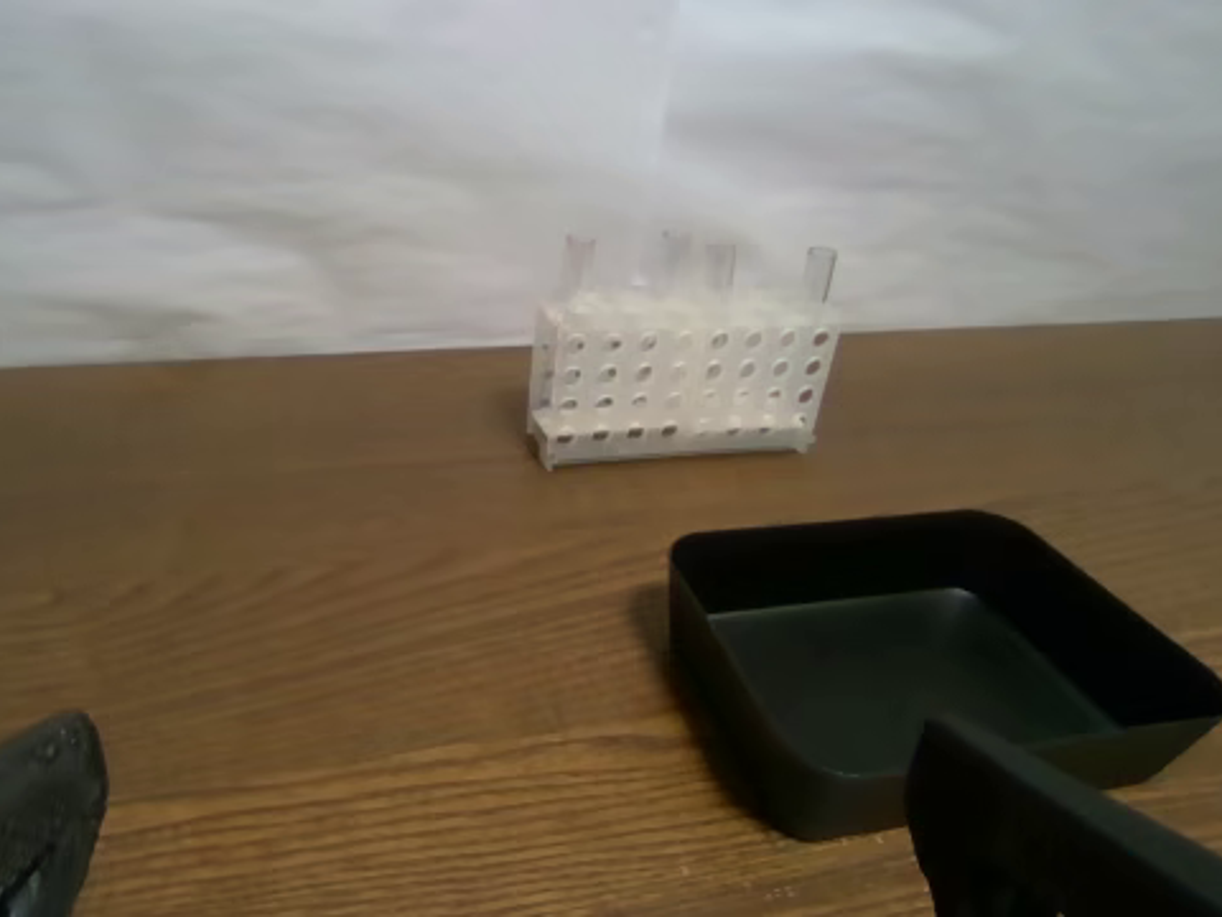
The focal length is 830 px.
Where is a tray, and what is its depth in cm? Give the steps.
Pixel: (935, 668)
Endpoints: (701, 695), (1160, 629)
Apparent size = sqrt((1160 - 701)**2 + (695 - 629)**2) = 464 px
True size ~ 18.7 cm
Distance = focal length * true size / apparent size = 830 * 18.7 / 464 = 33.5 cm
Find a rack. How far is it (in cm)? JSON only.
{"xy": [683, 383], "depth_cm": 48.9}
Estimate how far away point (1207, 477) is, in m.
0.533
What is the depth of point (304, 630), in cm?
36.0
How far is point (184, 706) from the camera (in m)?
0.318
